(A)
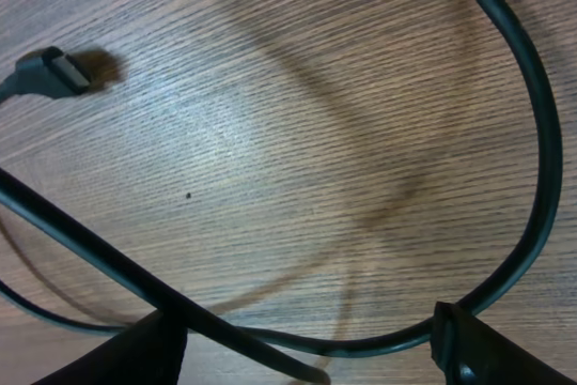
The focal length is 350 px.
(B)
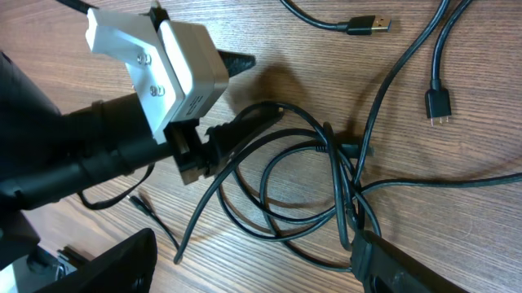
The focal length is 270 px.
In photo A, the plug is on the left.
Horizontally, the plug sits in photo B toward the right.
